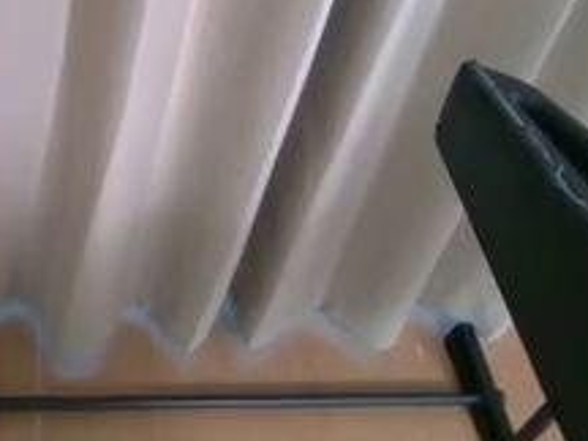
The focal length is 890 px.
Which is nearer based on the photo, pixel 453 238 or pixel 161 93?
pixel 161 93

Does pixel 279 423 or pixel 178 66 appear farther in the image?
pixel 279 423

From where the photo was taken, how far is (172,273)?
1.26 metres

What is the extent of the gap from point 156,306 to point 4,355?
0.775 feet

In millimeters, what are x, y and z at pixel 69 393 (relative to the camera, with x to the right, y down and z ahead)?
(-318, 249, 1275)

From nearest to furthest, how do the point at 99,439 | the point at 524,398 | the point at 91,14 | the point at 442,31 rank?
the point at 91,14 → the point at 442,31 → the point at 99,439 → the point at 524,398

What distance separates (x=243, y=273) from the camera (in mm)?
1271

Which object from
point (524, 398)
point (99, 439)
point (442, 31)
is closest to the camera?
point (442, 31)

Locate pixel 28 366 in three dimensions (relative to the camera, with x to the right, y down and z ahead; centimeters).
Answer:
(-38.3, 21.6, 128.7)

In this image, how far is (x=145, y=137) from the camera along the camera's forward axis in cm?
100.5

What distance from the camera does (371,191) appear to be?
1.23 metres

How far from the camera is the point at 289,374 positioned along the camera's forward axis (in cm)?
140.0

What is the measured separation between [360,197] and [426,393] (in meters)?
0.37

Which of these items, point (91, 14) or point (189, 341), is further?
point (189, 341)

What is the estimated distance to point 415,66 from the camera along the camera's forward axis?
1055 millimetres

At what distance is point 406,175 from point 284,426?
41.4 centimetres

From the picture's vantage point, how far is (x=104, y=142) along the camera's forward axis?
0.96 meters

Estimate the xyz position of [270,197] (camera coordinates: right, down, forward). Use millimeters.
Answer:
(-32, -30, 1146)

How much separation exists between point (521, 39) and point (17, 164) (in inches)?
22.36

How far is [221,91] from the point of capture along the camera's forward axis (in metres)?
1.00

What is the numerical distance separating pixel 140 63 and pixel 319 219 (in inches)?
14.18

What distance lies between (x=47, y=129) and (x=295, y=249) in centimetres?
35.2

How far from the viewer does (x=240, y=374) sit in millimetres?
1377
